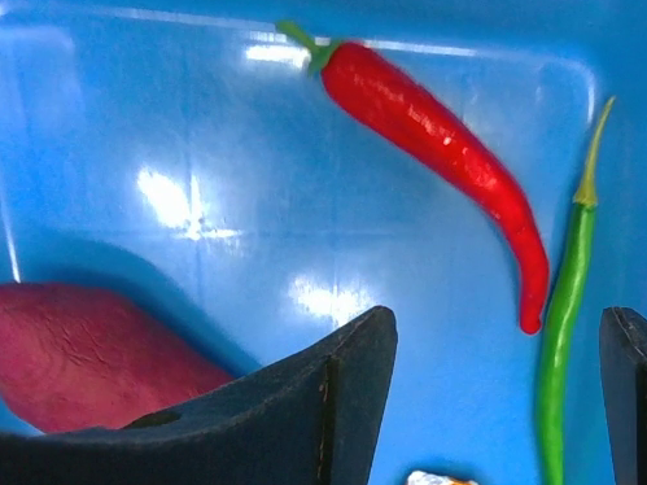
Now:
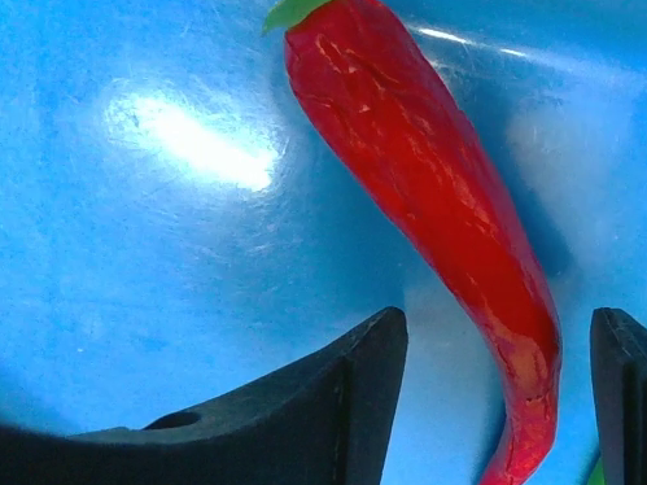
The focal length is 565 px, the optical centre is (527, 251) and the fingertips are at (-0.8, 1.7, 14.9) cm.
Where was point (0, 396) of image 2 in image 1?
[176, 300]
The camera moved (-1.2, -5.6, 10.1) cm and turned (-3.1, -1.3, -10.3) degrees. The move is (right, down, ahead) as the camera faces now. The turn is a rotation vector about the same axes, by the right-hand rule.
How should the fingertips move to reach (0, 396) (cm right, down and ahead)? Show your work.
Same point in image 1: (176, 300)
Lens distortion: small
Corrected for the turn = (176, 300) rotated by (3.1, 1.3, 10.3) degrees = (193, 208)
Parallax in x = 193 - 0 = 193 px
Pixels from centre = 193 - 527 = -334 px
Depth = (focal length * move right - pixels from centre * move ahead) / parallax = (565 * (-1.2) - (-334) * 10.1) / 193 = (-678 - (-3373.4)) / 193 = 2695.4 / 193 = 14.0 cm
Right of the camera = (x - centre x) * depth / focal length = (0 - 527) * 14.0 / 565 = -13.1 cm
Down from the camera = (y - centre y) * depth / focal length = (396 - 251) * 14.0 / 565 = 3.6 cm
Offset = (right, down, depth) - fingertips = (-13.1, 3.6, 14.0) - (-0.8, 1.7, 14.9) = (-12.3, 1.9, -0.9) cm
Between the fingers? no
